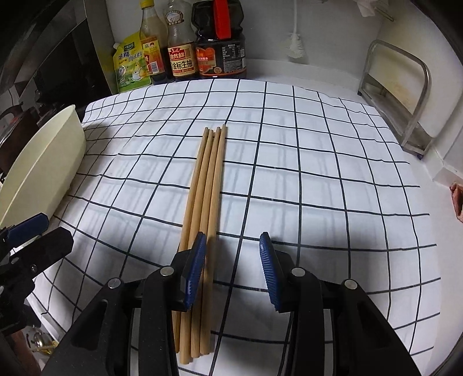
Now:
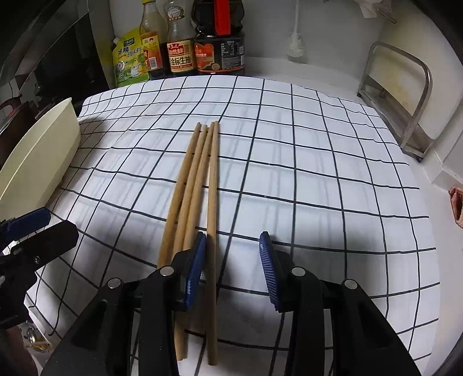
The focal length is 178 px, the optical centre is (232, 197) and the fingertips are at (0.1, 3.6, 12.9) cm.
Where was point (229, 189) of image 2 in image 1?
[237, 193]
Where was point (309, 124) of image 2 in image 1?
[311, 126]
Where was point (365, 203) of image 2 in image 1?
[367, 203]
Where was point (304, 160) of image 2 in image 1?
[308, 162]
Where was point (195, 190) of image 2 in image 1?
[205, 194]
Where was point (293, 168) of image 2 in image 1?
[298, 171]
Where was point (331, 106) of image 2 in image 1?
[332, 107]
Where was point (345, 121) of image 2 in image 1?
[347, 121]
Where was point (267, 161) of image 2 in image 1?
[273, 165]
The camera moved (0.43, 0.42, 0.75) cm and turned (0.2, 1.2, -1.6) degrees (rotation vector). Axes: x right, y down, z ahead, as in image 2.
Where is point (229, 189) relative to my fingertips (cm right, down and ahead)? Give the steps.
Match in image 1: (237, 193)
Lens distortion: small
With the camera's turn undone = (237, 193) rotated by (-0.2, -1.2, 1.6) degrees = (233, 194)
Disparity in y = 194 − 189 = 5 px, too small to triangulate
Depth ≈ 15.5 cm
Right of the camera = (x − centre x) × depth ÷ focal length = (229 − 232) × 15.5 ÷ 178 = -0.3 cm
Down from the camera = (y − centre y) × depth ÷ focal length = (189 − 197) × 15.5 ÷ 178 = -0.7 cm
From the fingertips = (right, down, depth) − fingertips = (-0.3, -0.7, 15.5) − (0.1, 3.6, 12.9) = (-0.4, -4.3, 2.6) cm
Between the fingers? no
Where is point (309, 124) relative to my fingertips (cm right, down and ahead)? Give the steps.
Match in image 1: (311, 126)
Lens distortion: too large to triangulate
Depth ≈ 20.8 cm
Right of the camera ≈ 10.2 cm
Down from the camera ≈ -9.7 cm
From the fingertips = (right, down, depth) − fingertips = (10.2, -9.7, 20.8) − (0.1, 3.6, 12.9) = (10.1, -13.3, 7.9) cm
Between the fingers? no
